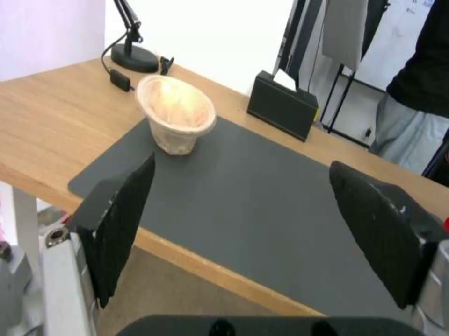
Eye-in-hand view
the beige bowl seen at (x=180, y=112) distance from viewpoint = 48.9cm
the black tissue box seen at (x=289, y=110) real-world length = 18.8cm
straight-line distance the beige bowl seen at (x=180, y=112) to the black tissue box seen at (x=289, y=110) = 33.5cm
